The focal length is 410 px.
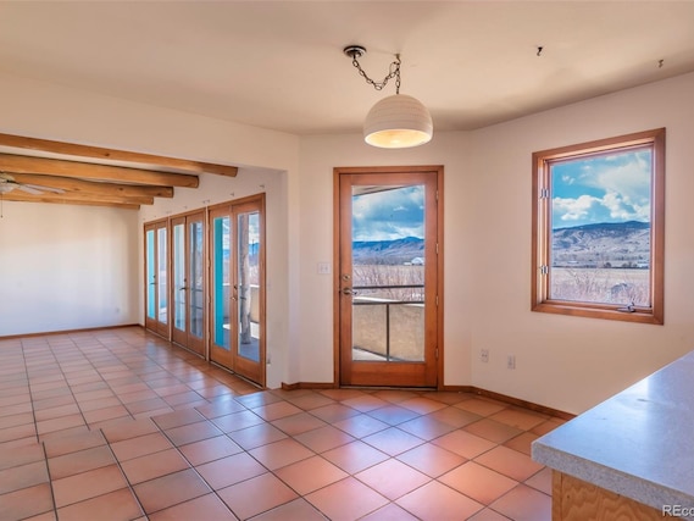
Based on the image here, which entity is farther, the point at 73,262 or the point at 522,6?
the point at 73,262

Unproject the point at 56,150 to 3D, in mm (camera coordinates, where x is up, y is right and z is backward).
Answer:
(975, -2576, -3707)

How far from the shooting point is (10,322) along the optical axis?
23.5 ft

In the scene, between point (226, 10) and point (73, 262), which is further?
point (73, 262)

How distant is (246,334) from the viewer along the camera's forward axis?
16.5 feet

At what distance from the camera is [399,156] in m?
4.09

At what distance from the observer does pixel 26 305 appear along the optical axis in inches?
287

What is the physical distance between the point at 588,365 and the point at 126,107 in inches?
163

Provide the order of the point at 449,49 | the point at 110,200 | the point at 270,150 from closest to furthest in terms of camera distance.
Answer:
the point at 449,49, the point at 270,150, the point at 110,200

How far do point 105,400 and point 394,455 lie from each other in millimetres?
2922

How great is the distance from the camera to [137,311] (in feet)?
27.7

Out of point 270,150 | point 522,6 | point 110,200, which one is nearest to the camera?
point 522,6

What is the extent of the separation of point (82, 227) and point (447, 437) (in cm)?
761

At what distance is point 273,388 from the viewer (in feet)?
14.3

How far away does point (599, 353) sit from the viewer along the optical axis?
3.17 m

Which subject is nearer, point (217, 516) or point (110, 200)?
point (217, 516)

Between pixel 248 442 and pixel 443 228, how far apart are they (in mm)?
2551

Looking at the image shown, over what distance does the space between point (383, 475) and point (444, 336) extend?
1.79 metres

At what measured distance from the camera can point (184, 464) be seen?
271 centimetres

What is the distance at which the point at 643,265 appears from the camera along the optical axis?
3.04 meters

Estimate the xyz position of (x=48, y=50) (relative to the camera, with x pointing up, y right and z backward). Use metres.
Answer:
(1.24, -1.77, -2.47)

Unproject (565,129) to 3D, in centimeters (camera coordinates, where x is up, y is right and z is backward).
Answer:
(106, 178, -336)

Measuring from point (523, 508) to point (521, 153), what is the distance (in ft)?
9.07
